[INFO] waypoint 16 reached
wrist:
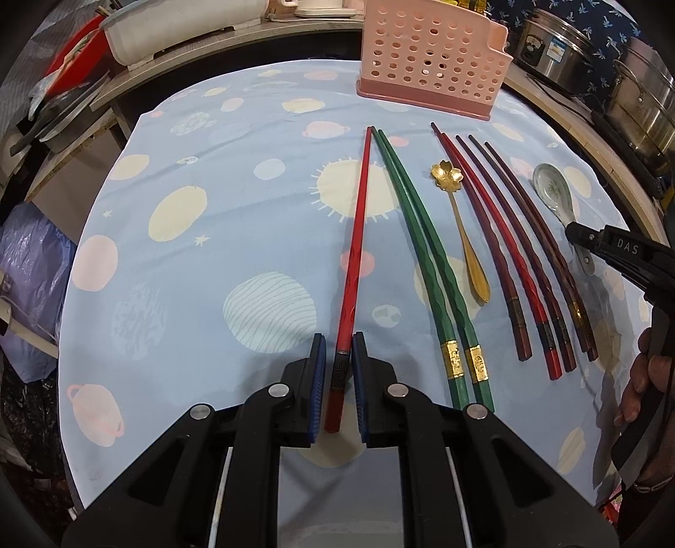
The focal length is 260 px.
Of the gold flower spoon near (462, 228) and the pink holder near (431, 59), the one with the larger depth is the pink holder.
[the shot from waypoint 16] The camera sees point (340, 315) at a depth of 13cm.
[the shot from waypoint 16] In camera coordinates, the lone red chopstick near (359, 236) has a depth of 16cm.
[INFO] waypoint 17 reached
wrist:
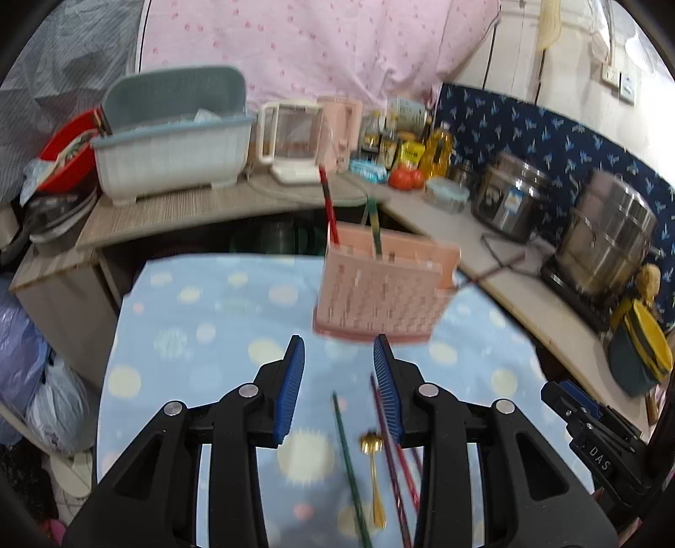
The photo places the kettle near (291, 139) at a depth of 63cm.
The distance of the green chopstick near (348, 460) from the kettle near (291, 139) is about 71cm.
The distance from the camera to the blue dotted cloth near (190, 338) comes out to 31cm.
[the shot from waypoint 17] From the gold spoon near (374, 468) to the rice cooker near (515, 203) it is 79cm.
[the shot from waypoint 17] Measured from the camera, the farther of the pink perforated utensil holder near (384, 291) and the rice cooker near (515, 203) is the rice cooker.
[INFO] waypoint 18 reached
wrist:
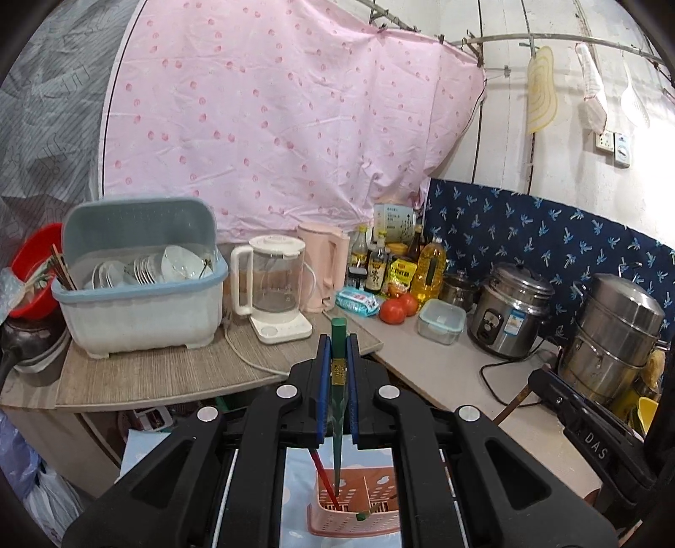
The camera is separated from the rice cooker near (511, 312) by 62cm.
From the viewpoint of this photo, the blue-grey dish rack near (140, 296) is 37cm away.
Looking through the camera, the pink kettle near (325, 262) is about 70cm away.
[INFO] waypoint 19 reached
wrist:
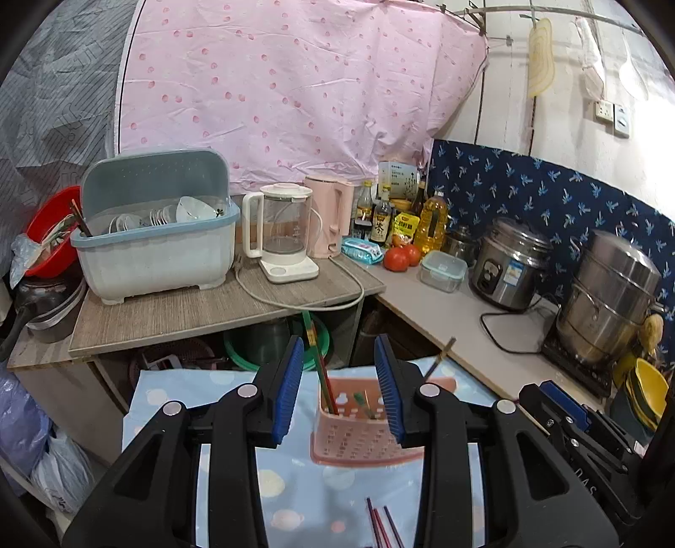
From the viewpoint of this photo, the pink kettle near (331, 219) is 74cm away.
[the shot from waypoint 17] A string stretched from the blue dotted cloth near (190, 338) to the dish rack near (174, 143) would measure 40cm.
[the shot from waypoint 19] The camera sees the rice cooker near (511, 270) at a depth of 65cm.
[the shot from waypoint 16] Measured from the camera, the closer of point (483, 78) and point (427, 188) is point (427, 188).
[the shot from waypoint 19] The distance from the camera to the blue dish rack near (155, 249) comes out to 42cm.
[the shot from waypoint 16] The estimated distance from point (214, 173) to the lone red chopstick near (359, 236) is 13cm.
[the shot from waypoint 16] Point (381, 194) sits 18cm from the camera.
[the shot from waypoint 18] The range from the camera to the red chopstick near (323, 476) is 22cm.
